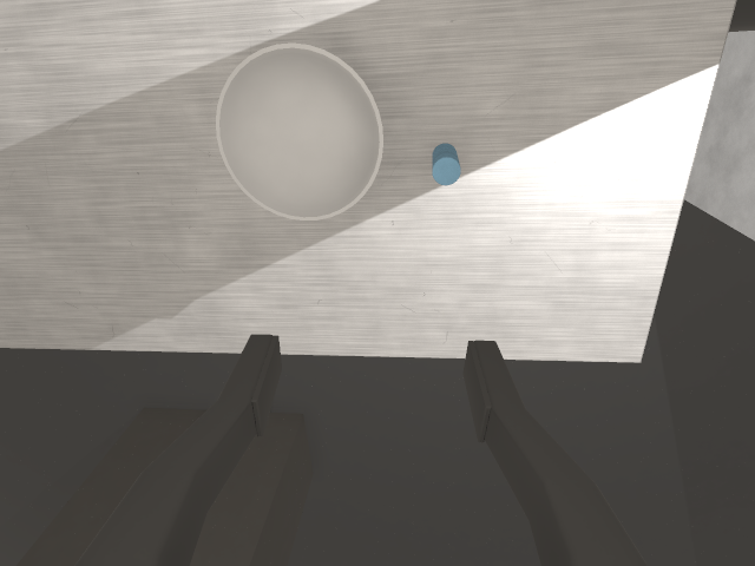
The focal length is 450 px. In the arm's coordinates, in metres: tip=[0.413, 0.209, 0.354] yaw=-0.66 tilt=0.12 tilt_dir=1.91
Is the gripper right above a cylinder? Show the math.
Cylinder: at (445, 164)
Where the gripper would land: (408, 172)
Gap right in the image: about 0.028 m
Gap up in the image: about 0.021 m
Image right, in the arm's axes = (cos(yaw), sin(yaw)) = (cos(-0.66), sin(-0.66)) = (0.790, -0.613)
Image up, in the arm's axes = (-sin(yaw), cos(yaw)) = (0.613, 0.790)
Move = gap right * image right + gap up * image up = 0.028 * (0.790, -0.613) + 0.021 * (0.613, 0.790) = (0.035, -0.001) m
Target = tip + move = (0.413, 0.209) + (0.035, -0.001) = (0.448, 0.208) m
Distance to move = sqrt(0.035^2 + (-0.001)^2) = 0.035 m
Lined up (within 0.02 m)? 0.035 >= 0.02, so no
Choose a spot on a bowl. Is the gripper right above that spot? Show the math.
Bowl: at (299, 131)
Where the gripper would land: (408, 172)
Gap right in the image: about -0.094 m
Gap up in the image: about 0.031 m
Image right, in the arm's axes = (cos(yaw), sin(yaw)) = (cos(-0.66), sin(-0.66)) = (0.790, -0.613)
Image up, in the arm's axes = (-sin(yaw), cos(yaw)) = (0.613, 0.790)
Move = gap right * image right + gap up * image up = -0.094 * (0.790, -0.613) + 0.031 * (0.613, 0.790) = (-0.055, 0.082) m
Target = tip + move = (0.413, 0.209) + (-0.055, 0.082) = (0.358, 0.291) m
Distance to move = sqrt((-0.055)^2 + 0.082^2) = 0.099 m
Lined up (within 0.02 m)? 0.099 >= 0.02, so no
